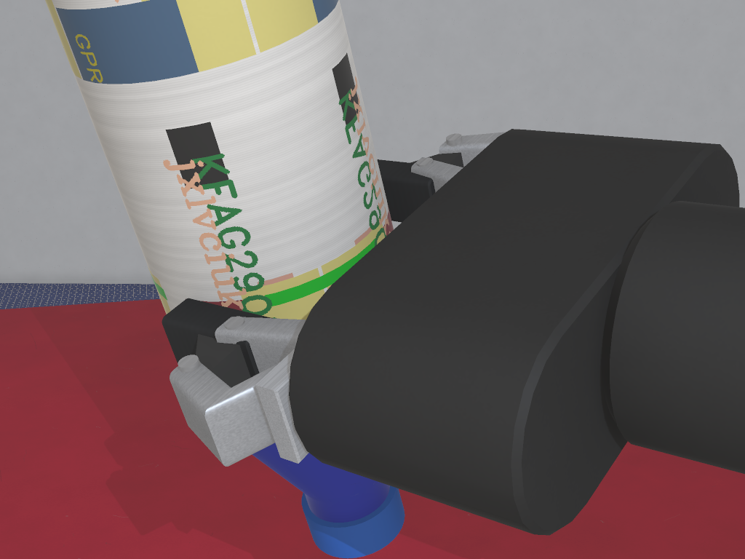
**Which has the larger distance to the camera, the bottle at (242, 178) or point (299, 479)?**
Point (299, 479) is the more distant one.

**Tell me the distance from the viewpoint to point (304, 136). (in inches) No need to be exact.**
Looks like 9 inches.

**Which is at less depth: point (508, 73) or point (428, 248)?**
Point (428, 248) is in front.

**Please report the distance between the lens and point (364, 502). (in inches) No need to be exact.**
12 inches, roughly.

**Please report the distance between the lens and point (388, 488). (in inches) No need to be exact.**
The depth is 12 inches.

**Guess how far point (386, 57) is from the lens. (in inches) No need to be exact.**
Depth: 117 inches.

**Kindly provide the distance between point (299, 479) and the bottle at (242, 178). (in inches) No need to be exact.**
I get 4 inches.

